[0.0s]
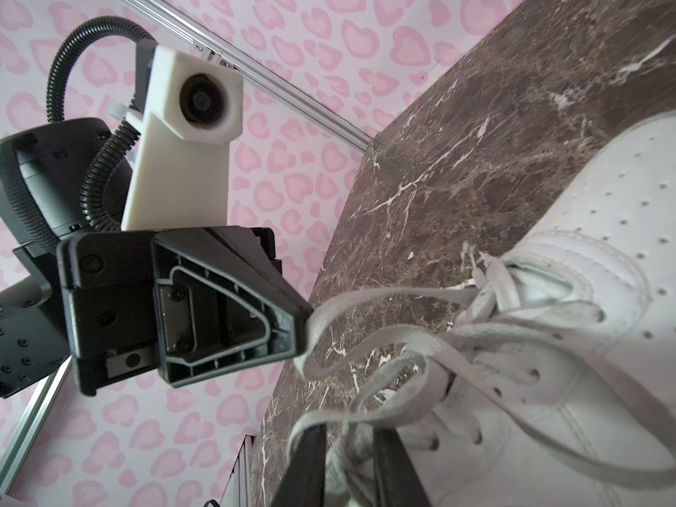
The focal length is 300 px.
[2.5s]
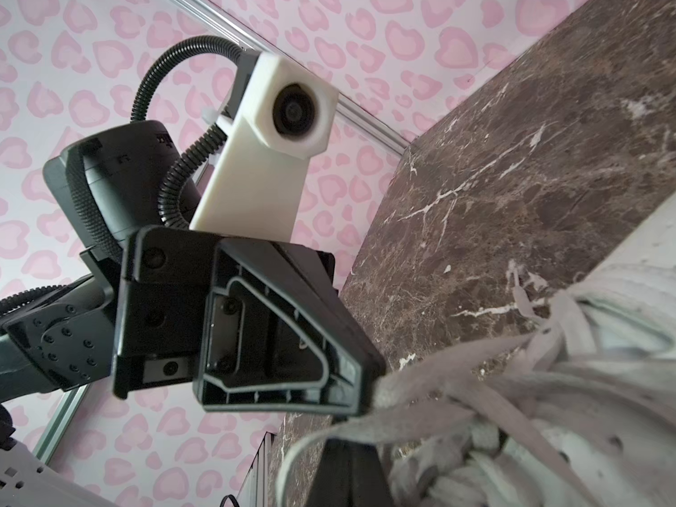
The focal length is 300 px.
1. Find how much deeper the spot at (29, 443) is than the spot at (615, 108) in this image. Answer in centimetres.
40 cm.
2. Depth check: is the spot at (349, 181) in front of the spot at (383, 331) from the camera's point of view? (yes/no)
No.
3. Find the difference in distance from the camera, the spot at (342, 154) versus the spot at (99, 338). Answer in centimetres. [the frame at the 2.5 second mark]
57 cm.
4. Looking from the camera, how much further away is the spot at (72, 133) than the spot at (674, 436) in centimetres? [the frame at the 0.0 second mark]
10 cm.
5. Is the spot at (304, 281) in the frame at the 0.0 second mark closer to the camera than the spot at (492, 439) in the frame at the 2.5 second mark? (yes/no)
No.
